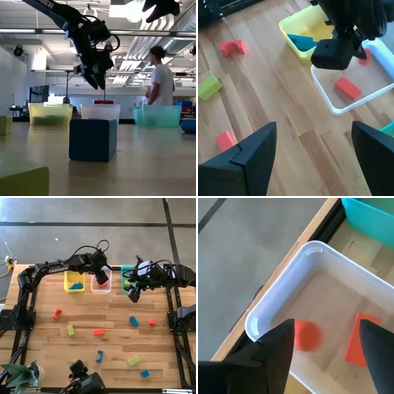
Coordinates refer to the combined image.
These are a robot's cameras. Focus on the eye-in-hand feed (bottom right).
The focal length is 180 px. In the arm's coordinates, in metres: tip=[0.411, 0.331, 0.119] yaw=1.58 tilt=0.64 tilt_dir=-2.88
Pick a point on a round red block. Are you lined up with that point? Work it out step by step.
Round red block: at (308, 333)
Going straight down, the gripper lands at: (340, 337)
Gap right in the image: about -0.042 m
Gap up in the image: about 0.005 m
Image right, in the arm's axes = (cos(yaw), sin(yaw)) = (cos(1.58), sin(1.58)) = (-0.009, 1.000)
Image up, in the arm's axes = (-sin(yaw), cos(yaw)) = (-1.000, -0.009)
Move = gap right * image right + gap up * image up = -0.042 * (-0.009, 1.000) + 0.005 * (-1.000, -0.009) = (-0.005, -0.042) m
New position = tip + move = (0.411, 0.331) + (-0.005, -0.042) = (0.406, 0.289) m
Length of the move = sqrt((-0.005)^2 + (-0.042)^2) = 0.042 m
Lined up (within 0.02 m)? 0.042 >= 0.02, so no
